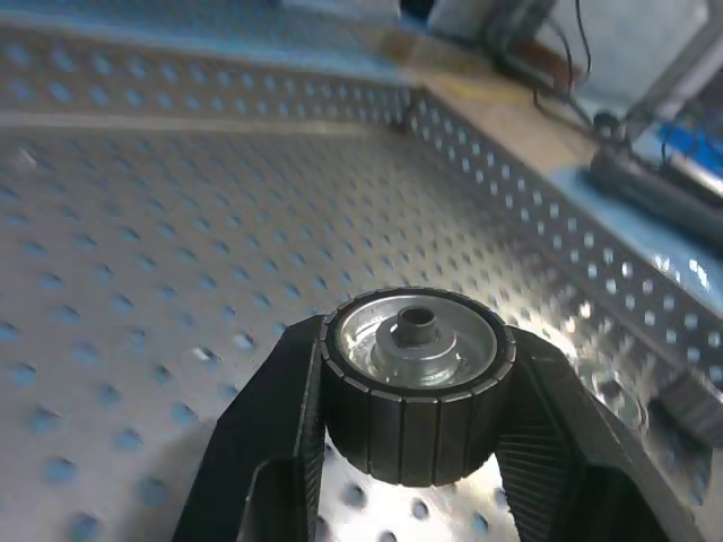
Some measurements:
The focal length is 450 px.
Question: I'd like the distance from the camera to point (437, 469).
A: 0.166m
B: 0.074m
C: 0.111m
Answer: B: 0.074m

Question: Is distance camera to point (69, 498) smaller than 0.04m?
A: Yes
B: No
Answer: B: No

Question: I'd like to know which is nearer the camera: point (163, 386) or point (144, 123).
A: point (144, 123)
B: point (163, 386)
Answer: B: point (163, 386)

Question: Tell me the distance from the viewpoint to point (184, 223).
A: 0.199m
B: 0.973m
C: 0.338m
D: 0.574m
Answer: A: 0.199m

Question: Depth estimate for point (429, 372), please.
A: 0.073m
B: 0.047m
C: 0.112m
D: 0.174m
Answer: A: 0.073m

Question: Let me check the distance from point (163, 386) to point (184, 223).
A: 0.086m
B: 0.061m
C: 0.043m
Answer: A: 0.086m

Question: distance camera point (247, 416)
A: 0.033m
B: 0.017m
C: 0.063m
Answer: C: 0.063m

